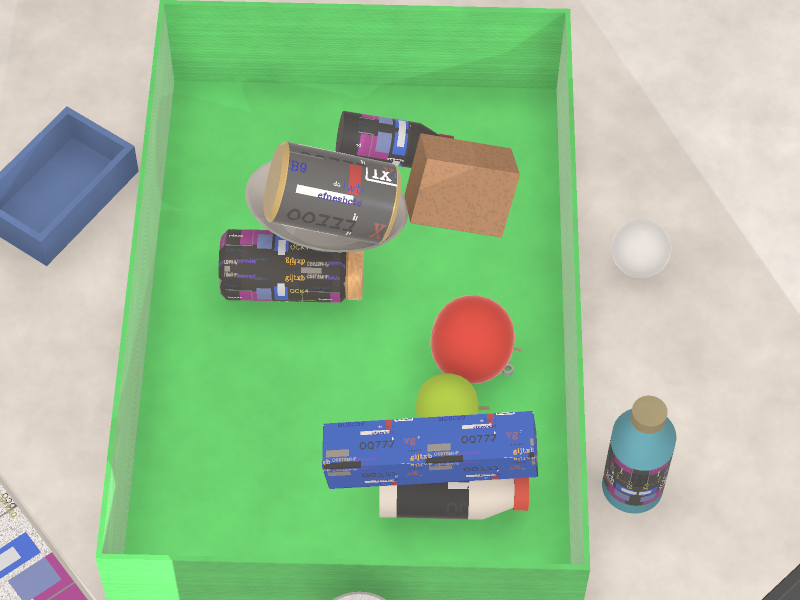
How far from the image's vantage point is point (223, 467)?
1.78 metres

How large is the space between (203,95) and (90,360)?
327 millimetres

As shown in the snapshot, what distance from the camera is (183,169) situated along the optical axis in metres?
1.96

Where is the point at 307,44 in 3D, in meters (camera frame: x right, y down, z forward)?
(-0.092, -0.255, 1.975)

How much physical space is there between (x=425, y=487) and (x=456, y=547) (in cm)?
6.4

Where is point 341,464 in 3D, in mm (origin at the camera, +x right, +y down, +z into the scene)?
(-50, 140, 1691)

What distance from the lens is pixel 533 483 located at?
1.77 metres

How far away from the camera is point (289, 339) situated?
73.07 inches

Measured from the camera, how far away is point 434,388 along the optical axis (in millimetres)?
1761

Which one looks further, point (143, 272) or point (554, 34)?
point (554, 34)

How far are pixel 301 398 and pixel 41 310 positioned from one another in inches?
10.51

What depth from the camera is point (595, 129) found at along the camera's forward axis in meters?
2.00

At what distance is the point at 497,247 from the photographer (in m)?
1.92

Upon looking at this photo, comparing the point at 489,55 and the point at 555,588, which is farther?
the point at 489,55

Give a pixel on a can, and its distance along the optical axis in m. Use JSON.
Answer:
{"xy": [332, 193], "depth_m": 1.753}

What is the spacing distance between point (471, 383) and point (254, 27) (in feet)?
1.41

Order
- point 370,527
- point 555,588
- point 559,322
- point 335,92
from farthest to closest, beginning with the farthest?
point 335,92 → point 559,322 → point 370,527 → point 555,588

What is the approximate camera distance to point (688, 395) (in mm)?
1830
